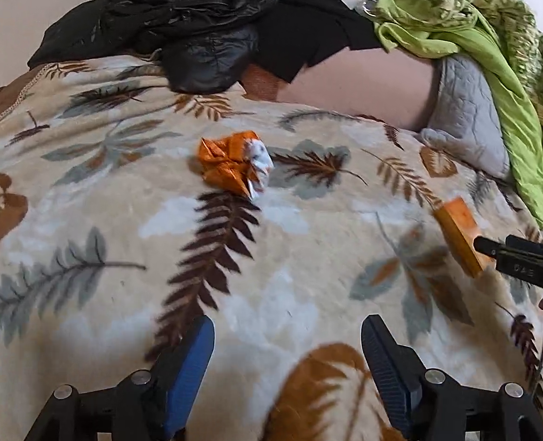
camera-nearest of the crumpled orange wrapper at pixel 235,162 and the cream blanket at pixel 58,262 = The cream blanket
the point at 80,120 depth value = 308 mm
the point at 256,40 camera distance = 462 mm
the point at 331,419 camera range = 148 mm
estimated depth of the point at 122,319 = 166 mm
